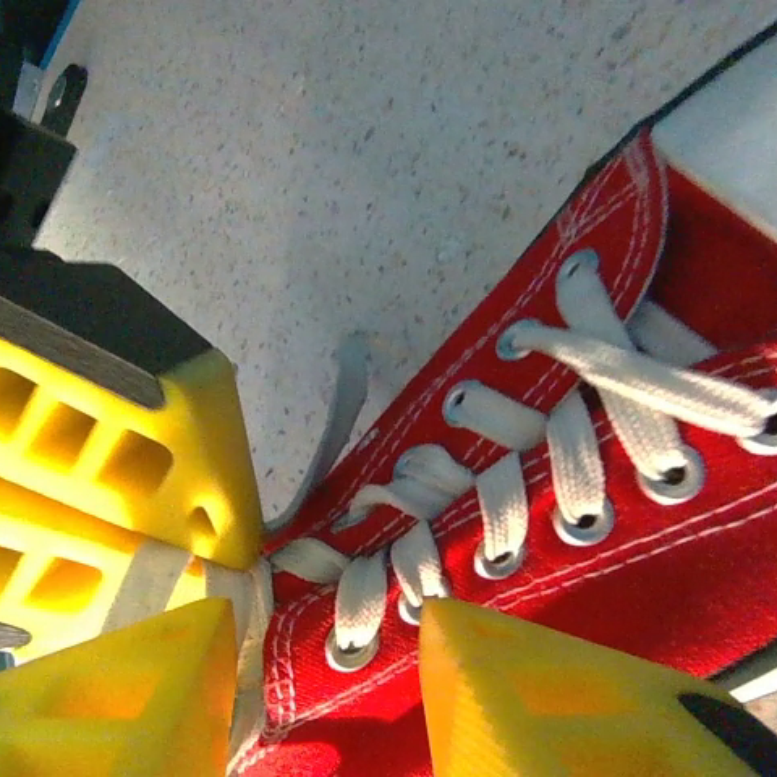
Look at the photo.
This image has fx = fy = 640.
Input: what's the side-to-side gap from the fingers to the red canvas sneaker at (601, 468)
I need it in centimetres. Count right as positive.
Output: +4.4
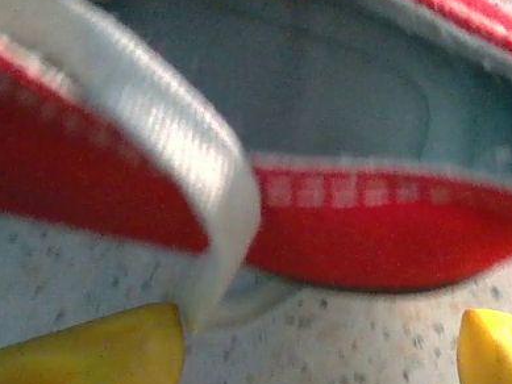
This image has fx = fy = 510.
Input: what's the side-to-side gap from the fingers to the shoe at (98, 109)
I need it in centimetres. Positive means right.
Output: -2.6
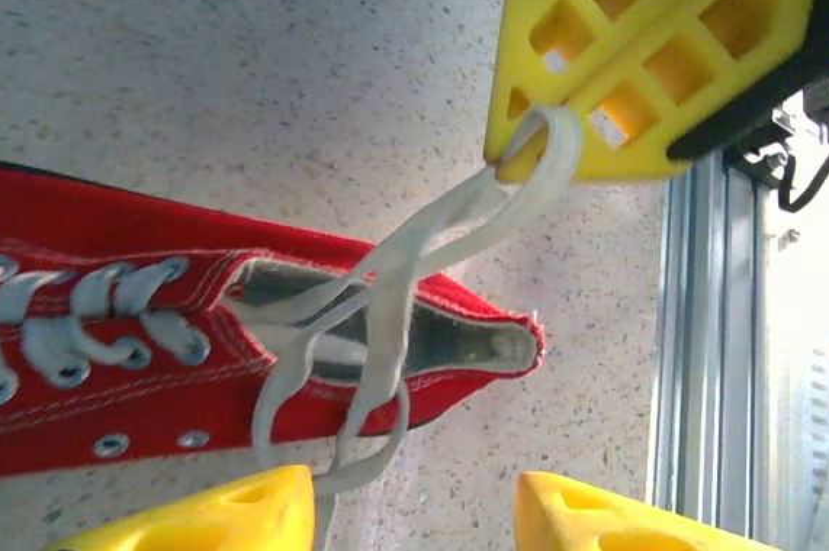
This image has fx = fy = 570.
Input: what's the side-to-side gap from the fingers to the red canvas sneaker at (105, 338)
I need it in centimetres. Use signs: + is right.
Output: -7.4
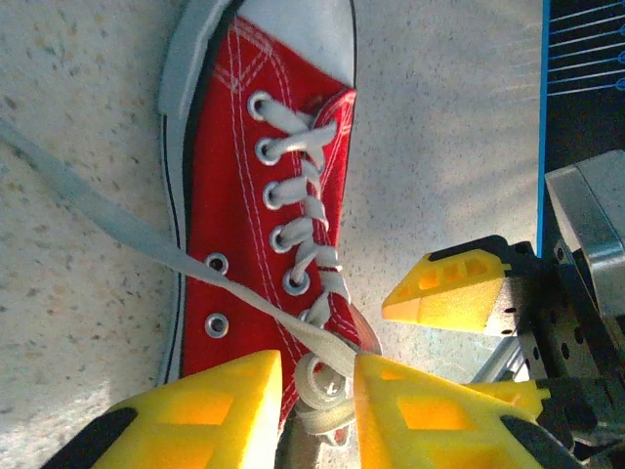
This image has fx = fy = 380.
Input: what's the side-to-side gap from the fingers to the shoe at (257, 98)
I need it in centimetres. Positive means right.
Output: -2.2
